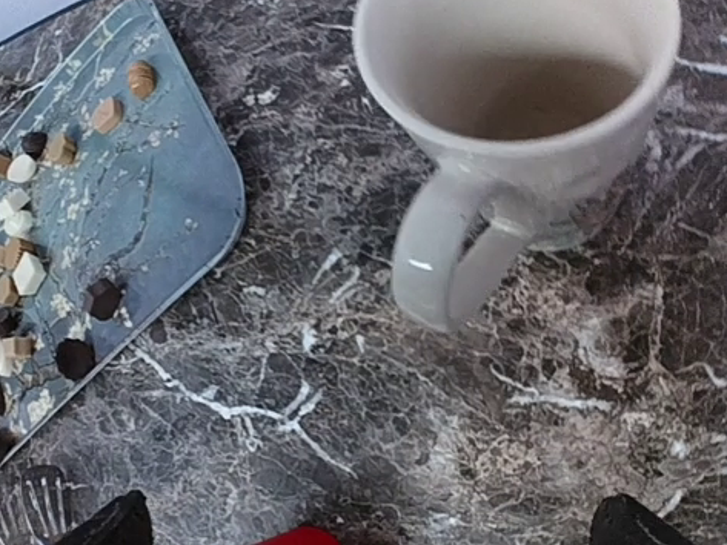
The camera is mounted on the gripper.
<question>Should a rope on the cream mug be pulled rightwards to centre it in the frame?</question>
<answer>No</answer>
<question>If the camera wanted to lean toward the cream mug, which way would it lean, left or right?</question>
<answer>Right</answer>
